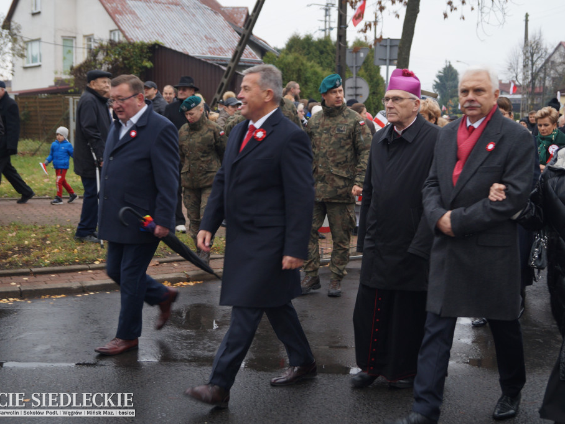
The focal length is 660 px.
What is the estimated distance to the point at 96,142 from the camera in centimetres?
840

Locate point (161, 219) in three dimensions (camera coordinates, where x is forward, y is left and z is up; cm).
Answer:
(489, 90, -6)

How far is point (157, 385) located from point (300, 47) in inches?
1628

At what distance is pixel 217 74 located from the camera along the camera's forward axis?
95.0ft

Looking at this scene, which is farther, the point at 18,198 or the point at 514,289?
the point at 18,198

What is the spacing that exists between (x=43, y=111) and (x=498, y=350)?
86.4 ft

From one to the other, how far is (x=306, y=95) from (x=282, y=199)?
88.6 feet

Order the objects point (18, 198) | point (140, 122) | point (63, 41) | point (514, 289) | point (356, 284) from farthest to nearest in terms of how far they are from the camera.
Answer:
1. point (63, 41)
2. point (18, 198)
3. point (356, 284)
4. point (140, 122)
5. point (514, 289)

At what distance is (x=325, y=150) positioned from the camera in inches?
268

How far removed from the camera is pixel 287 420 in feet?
12.6

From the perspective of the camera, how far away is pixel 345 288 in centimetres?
732

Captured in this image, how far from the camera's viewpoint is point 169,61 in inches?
1214

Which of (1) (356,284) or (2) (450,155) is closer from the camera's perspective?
(2) (450,155)

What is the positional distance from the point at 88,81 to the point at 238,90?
2228 cm

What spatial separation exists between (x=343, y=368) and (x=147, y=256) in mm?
1707

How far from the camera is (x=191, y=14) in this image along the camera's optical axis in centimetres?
3762

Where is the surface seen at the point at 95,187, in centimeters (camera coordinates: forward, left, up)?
(875, 249, 32)

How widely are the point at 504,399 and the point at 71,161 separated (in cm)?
1937

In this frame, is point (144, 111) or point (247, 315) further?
point (144, 111)

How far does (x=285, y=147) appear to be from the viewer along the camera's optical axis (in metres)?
4.05

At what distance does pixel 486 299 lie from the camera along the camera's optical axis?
3.70 meters

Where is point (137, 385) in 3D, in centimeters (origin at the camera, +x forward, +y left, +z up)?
(434, 96, -115)

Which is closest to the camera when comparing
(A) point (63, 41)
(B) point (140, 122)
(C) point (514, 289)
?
(C) point (514, 289)
